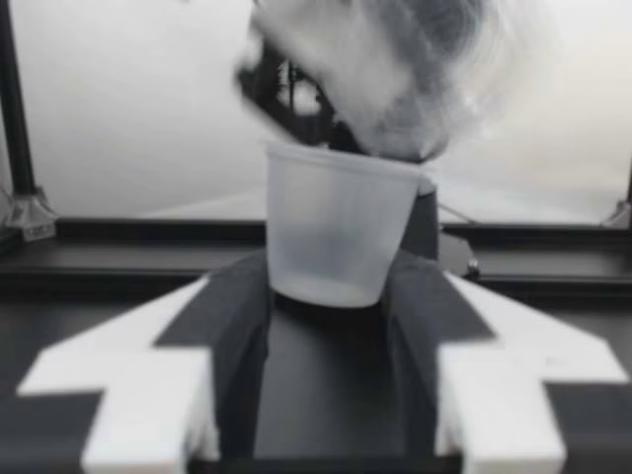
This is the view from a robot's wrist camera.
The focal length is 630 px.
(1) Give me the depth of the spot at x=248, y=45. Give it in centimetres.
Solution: Around 86.6 cm.
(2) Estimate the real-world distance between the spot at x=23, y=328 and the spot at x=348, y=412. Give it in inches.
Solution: Around 12.3 in.
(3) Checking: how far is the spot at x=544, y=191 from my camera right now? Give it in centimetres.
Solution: Around 89.2 cm.
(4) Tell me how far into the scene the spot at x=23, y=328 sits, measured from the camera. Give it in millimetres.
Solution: Around 549 mm.
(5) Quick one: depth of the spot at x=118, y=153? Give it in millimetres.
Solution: Around 905 mm.
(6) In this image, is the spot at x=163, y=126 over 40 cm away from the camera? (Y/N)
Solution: Y.
